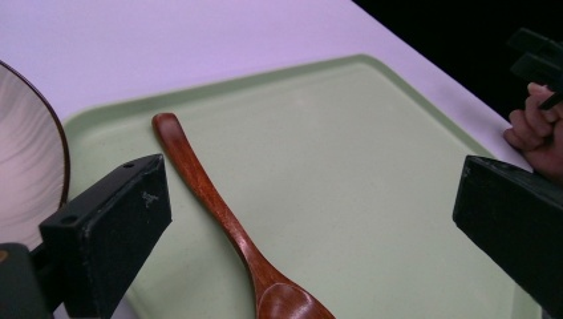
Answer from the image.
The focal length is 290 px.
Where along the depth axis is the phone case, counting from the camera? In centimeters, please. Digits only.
Not found.

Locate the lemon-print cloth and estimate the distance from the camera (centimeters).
Not in frame.

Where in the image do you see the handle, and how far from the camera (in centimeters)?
(199,180), 16.2 centimeters

